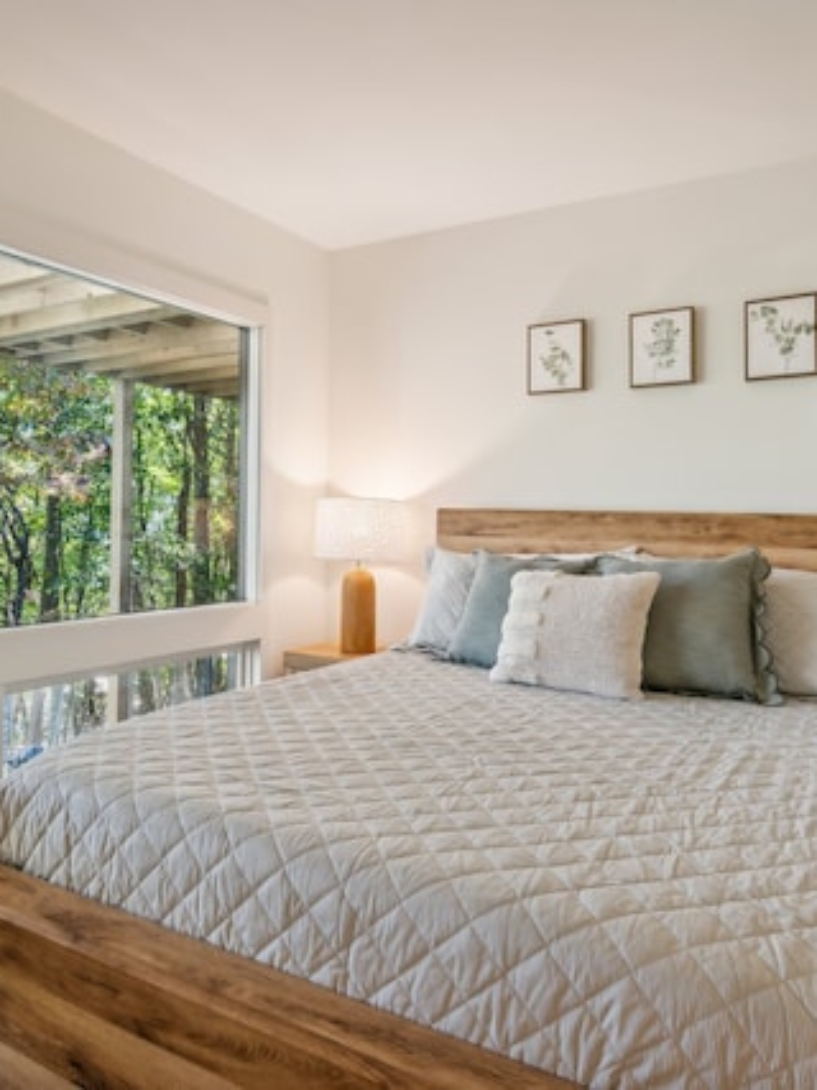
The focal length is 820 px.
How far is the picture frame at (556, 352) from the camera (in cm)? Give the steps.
Opposite edges: (557, 320), (557, 393)
Physical size: about 28.6 cm
Apparent size = 393 - 320 = 73 px
Distance from the camera = focal length * physical size / apparent size = 820 * 28.6 / 73 = 321.3 cm
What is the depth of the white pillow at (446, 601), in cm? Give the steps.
Opposite edges: (455, 551), (429, 652)
Physical size: about 37.2 cm
Apparent size = sqrt((455 - 429)^2 + (652 - 551)^2) = 104 px
Distance from the camera = focal length * physical size / apparent size = 820 * 37.2 / 104 = 293.3 cm
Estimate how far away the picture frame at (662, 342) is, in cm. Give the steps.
Opposite edges: (662, 308), (662, 386)
Physical size: about 28.3 cm
Apparent size = 386 - 308 = 78 px
Distance from the camera = focal length * physical size / apparent size = 820 * 28.3 / 78 = 297.5 cm
